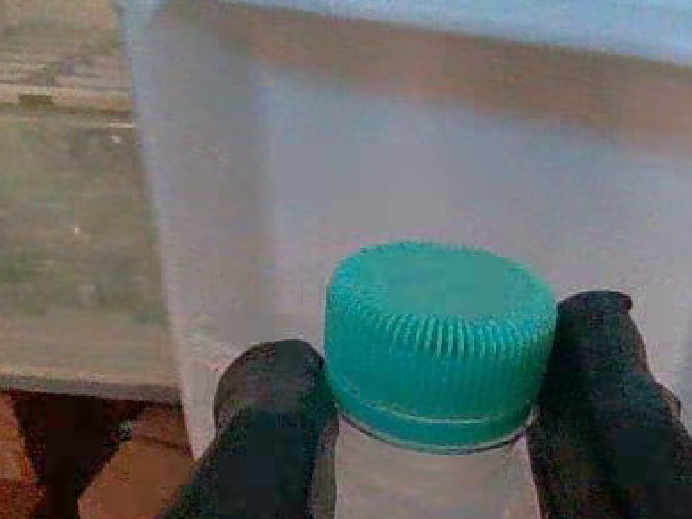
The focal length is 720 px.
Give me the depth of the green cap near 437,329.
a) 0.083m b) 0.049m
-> a
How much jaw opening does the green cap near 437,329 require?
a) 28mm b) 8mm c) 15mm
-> a
